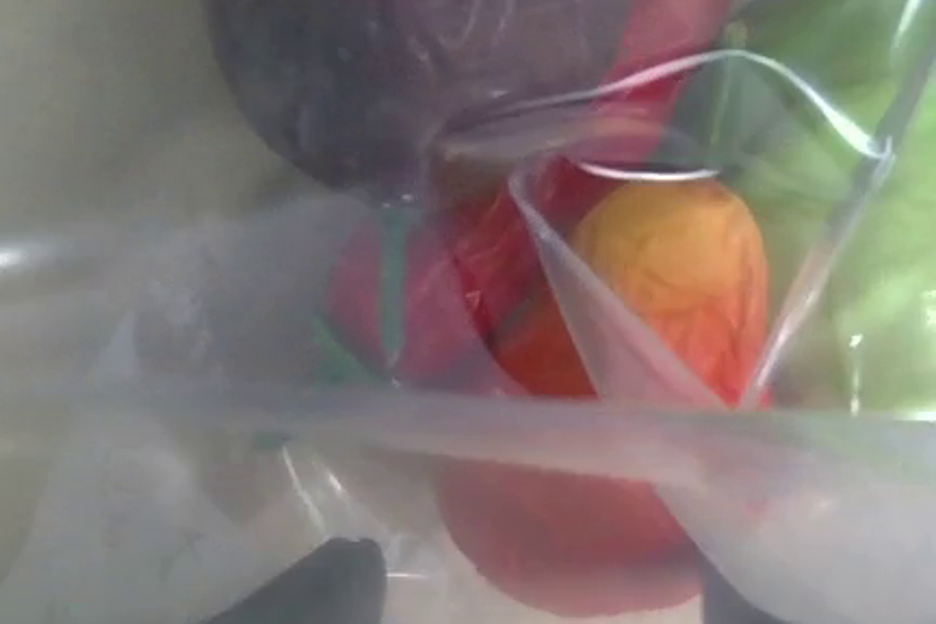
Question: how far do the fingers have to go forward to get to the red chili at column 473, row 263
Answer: 1.2 in

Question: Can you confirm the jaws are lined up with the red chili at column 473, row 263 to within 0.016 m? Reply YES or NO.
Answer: NO

